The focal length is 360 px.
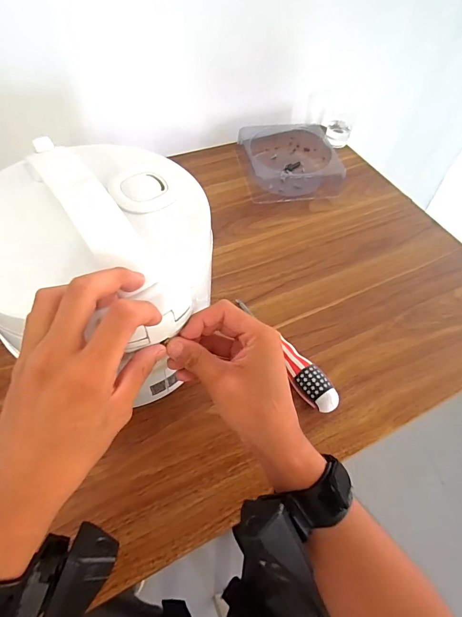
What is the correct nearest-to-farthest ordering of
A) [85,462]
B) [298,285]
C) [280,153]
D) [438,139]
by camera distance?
[85,462], [298,285], [280,153], [438,139]

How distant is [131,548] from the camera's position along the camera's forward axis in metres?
0.331

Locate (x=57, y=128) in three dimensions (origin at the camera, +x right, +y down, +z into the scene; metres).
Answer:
(-0.275, -0.284, 0.565)

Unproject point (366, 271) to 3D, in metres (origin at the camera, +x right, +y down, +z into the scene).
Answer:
(0.211, -0.058, 0.556)

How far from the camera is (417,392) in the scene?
0.437m

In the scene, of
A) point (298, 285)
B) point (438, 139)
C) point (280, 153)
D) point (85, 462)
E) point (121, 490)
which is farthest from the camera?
point (438, 139)

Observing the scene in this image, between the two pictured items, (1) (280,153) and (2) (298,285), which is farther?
(1) (280,153)

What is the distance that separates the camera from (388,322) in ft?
1.652

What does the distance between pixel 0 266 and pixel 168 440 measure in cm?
23.6

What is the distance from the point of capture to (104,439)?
21.7cm

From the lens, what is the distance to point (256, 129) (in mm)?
688

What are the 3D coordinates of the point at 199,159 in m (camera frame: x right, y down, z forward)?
(-0.061, -0.287, 0.689)

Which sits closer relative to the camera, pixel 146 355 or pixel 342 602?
pixel 146 355

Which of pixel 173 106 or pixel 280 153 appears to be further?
pixel 280 153

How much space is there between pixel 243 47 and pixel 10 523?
2.558ft

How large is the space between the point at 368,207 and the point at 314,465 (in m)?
0.529

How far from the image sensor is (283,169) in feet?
2.281

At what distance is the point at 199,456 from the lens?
37.9 centimetres

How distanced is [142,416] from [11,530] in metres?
0.217

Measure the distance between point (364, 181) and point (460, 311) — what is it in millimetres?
324

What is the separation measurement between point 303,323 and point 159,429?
23.2cm

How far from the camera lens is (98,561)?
0.722ft

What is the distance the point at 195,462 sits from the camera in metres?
0.375
